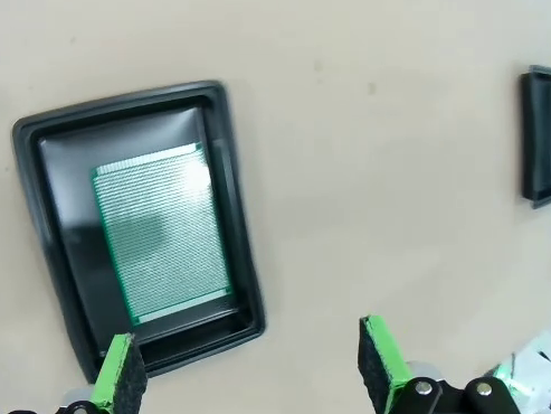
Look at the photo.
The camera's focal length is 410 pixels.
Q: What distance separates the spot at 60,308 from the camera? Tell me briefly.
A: About 8.9in.
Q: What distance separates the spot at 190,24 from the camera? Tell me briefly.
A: About 10.4in.
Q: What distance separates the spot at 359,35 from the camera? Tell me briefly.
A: About 12.9in.
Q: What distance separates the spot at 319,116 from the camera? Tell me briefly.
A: About 12.7in.
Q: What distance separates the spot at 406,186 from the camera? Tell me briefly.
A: About 14.9in.
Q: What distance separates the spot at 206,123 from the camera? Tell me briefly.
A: About 10.9in.
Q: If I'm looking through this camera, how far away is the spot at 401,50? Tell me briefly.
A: Close to 13.9in.
